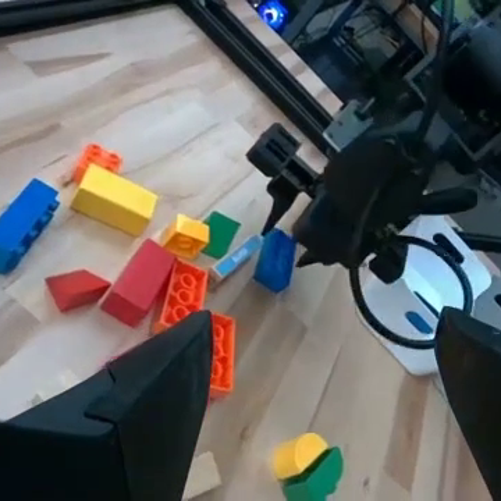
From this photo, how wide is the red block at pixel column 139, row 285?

about 31 millimeters

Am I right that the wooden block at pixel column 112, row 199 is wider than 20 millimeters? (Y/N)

Y

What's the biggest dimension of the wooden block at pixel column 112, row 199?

about 60 millimeters

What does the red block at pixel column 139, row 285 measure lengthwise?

about 64 millimeters

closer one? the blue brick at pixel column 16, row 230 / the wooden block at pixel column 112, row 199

the blue brick

